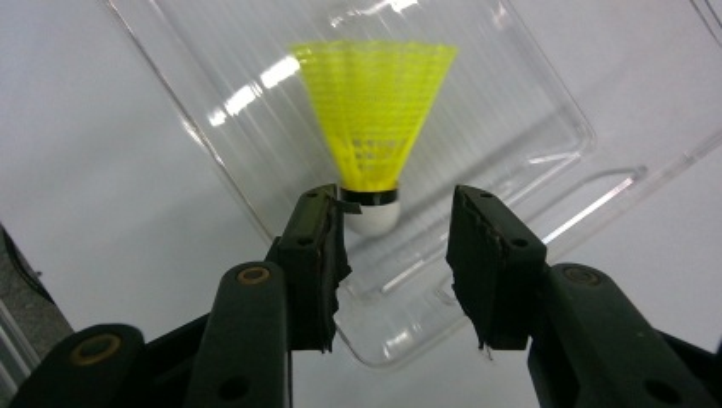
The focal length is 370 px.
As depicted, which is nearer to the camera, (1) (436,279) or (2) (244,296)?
(2) (244,296)

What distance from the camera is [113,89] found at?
176mm

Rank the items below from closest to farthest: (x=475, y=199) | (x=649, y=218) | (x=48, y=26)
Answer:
(x=475, y=199), (x=48, y=26), (x=649, y=218)

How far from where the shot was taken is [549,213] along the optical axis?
19.1 cm

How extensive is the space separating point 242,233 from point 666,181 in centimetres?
22.4

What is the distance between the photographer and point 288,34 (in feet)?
0.591

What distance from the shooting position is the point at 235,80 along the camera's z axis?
17.9cm

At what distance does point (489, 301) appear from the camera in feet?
0.257

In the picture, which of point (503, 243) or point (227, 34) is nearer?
point (503, 243)

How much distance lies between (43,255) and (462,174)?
0.685 feet

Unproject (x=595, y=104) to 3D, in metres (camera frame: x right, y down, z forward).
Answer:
(0.123, -0.052, 0.191)

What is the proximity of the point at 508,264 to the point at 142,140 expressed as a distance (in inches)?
6.90

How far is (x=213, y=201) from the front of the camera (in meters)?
0.180

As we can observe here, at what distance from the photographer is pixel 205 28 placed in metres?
0.177

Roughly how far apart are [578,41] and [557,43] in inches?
0.44

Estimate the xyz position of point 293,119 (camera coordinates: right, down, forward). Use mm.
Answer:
(-32, -41, 181)

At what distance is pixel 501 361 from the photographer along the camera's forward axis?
19.2 cm

